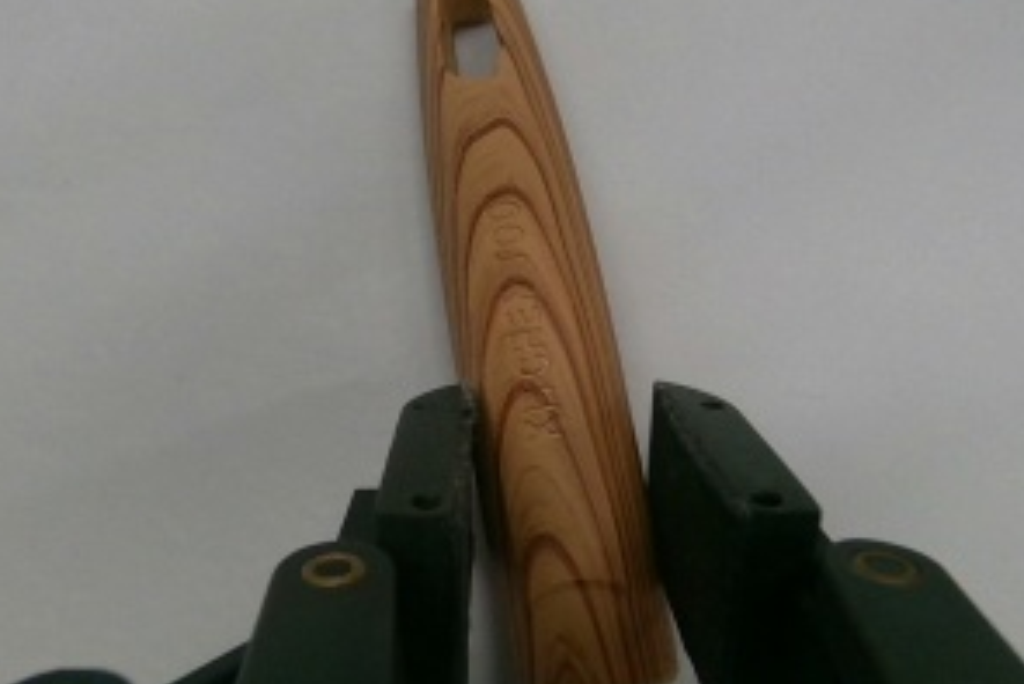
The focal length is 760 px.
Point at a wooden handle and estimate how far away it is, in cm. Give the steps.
Location: (536, 338)
Endpoints: (460, 372), (613, 339)
Apparent size = sqrt((613 - 460)^2 + (372 - 339)^2) = 157 px
Actual size ≈ 2.0 cm
Distance from the camera = focal length * actual size / apparent size = 760 * 2.0 / 157 = 9.7 cm
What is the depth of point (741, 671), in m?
0.076
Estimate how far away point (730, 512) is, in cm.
7.2
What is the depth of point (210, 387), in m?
0.116
